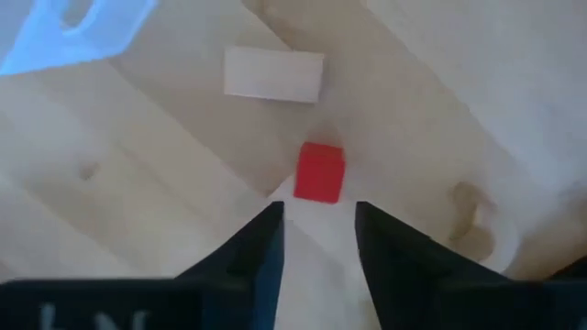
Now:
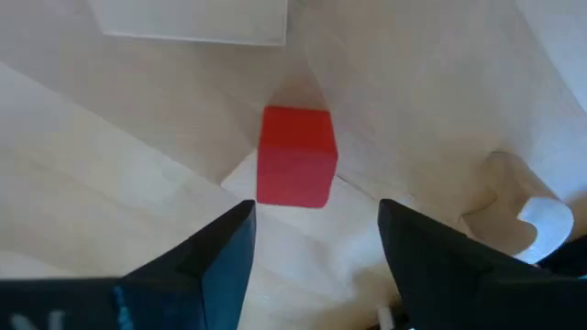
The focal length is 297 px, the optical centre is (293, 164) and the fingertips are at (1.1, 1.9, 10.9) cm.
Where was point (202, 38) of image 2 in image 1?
[273, 96]
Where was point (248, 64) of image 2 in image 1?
[295, 115]
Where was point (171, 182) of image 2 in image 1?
[233, 194]
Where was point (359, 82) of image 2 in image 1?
[362, 130]
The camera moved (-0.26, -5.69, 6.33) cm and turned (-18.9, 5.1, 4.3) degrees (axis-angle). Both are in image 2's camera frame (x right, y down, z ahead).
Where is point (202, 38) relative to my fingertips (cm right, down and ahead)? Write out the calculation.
Match in image 1: (273, 96)
Lens distortion: small
With the camera's turn undone = (273, 96) rotated by (18.9, -5.1, -4.3) degrees = (231, -18)
Disparity in y = -18 - 38 = -56 px
Pixels from centre = -18 - 164 = -182 px
Depth = (focal length * move down - pixels from centre * move ahead) / disparity = (297 * (-5.69) - (-182) * 6.33) / (-56) = (-1689.93 - (-1152.06)) / (-56) = -537.87 / (-56) = 9.6 cm
Right of the camera = (x - centre x) * depth / focal length = (202 - 293) * 9.6 / 297 = -2.9 cm
Down from the camera = (y - centre y) * depth / focal length = (38 - 164) * 9.6 / 297 = -4.1 cm
Offset = (right, down, depth) - fingertips = (-2.9, -4.1, 9.6) - (1.1, 1.9, 10.9) = (-4.0, -6.0, -1.3) cm
If I closed now, would that point be between the fingertips? no
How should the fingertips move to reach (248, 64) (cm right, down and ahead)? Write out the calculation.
Match in image 1: (295, 115)
Lens distortion: small
With the camera's turn undone = (295, 115) rotated by (18.9, -5.1, -4.3) degrees = (259, 5)
Disparity in y = 5 - 64 = -59 px
Pixels from centre = 5 - 164 = -159 px
Depth = (focal length * move down - pixels from centre * move ahead) / disparity = (297 * (-5.69) - (-159) * 6.33) / (-59) = (-1689.93 - (-1006.47)) / (-59) = -683.46 / (-59) = 11.6 cm
Right of the camera = (x - centre x) * depth / focal length = (248 - 293) * 11.6 / 297 = -1.8 cm
Down from the camera = (y - centre y) * depth / focal length = (64 - 164) * 11.6 / 297 = -3.9 cm
Offset = (right, down, depth) - fingertips = (-1.8, -3.9, 11.6) - (1.1, 1.9, 10.9) = (-2.9, -5.8, 0.7) cm
If I closed now, would that point be between the fingertips? no
